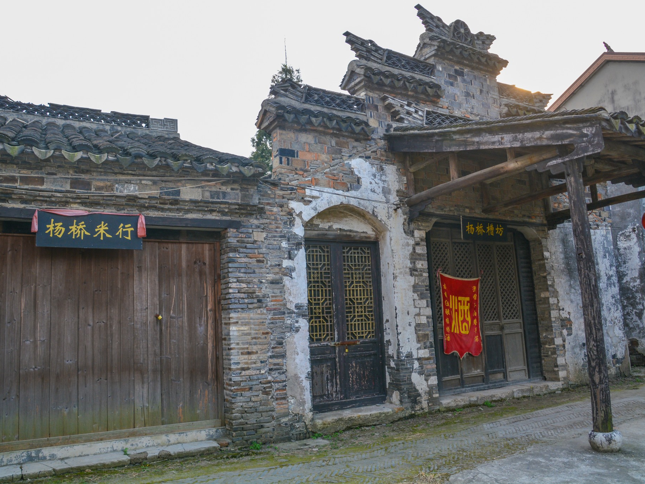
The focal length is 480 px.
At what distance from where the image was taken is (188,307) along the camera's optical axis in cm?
610

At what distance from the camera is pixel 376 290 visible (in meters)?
7.61

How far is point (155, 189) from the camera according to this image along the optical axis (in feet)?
18.9

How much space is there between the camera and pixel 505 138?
6138mm

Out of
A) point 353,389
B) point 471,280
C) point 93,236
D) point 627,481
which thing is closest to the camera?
point 627,481

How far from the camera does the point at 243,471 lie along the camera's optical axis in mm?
5003

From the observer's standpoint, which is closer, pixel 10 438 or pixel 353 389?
pixel 10 438

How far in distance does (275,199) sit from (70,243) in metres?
2.59

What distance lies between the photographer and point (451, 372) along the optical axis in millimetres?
8214

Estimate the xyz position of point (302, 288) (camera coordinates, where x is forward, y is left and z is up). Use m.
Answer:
(6.64, 0.28, -0.64)

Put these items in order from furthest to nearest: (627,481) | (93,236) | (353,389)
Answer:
(353,389)
(93,236)
(627,481)

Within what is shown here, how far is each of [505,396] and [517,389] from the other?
1.15 feet

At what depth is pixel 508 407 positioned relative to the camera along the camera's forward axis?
7.81m

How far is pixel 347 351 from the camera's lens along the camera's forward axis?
7186mm

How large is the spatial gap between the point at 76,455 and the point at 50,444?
309 mm

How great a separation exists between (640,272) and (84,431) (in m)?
13.2

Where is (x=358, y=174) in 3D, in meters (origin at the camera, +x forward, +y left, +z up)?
(7.42, -0.56, 1.05)

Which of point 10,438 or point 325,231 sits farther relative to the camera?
point 325,231

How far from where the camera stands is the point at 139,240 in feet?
18.4

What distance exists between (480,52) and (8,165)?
27.1ft

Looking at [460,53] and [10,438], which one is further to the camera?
[460,53]

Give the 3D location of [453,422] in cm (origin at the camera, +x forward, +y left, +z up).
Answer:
(693, -189, -261)

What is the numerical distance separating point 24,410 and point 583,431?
22.0 feet
